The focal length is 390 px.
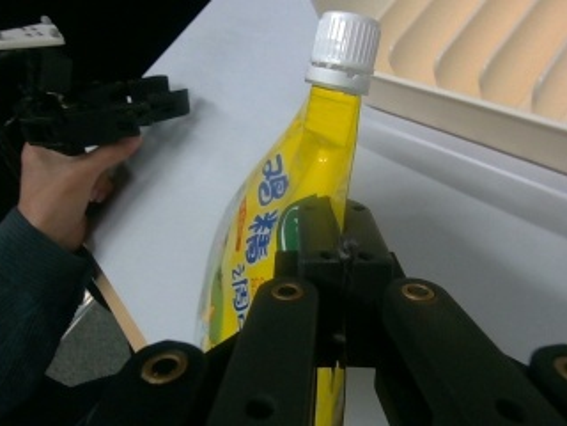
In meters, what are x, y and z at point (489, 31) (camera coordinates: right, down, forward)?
(0.116, -0.102, 0.213)

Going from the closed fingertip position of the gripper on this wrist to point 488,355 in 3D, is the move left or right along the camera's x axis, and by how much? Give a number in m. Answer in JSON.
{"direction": "right", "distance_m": 0.018}

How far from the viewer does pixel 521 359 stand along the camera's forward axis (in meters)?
0.174

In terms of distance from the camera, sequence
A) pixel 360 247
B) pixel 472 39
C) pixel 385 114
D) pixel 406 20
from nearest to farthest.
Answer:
pixel 360 247 → pixel 472 39 → pixel 406 20 → pixel 385 114

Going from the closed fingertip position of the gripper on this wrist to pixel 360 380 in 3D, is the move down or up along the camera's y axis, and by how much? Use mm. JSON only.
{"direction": "down", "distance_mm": 81}

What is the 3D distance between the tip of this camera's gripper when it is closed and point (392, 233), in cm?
13.2

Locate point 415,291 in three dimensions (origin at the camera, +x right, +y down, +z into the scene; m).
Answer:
(0.025, 0.015, 0.073)

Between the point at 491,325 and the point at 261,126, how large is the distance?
232mm

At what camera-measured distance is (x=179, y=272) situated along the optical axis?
299 mm

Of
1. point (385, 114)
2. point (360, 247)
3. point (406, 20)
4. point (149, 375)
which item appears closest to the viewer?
point (149, 375)

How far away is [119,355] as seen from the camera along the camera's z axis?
3.924 feet

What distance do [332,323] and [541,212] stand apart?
173 mm

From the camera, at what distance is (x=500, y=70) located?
19.0 centimetres

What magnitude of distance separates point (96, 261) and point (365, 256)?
13.28 inches

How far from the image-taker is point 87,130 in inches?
12.49

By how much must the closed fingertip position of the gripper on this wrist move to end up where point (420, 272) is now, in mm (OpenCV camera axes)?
(66, 27, 102)

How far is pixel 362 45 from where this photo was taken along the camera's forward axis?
0.098 m

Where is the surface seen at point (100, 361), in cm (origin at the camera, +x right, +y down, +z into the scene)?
(-57.4, 46.4, 121.4)

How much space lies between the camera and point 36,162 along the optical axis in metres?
0.332

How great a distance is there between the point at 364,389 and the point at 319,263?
0.145 metres

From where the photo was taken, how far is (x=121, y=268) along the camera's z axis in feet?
1.092

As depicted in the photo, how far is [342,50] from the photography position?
9.8cm

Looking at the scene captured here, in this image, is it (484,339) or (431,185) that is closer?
(484,339)

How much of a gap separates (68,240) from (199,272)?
0.460 ft

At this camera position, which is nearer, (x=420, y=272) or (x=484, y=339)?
(x=484, y=339)

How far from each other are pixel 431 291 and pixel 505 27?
0.217 m
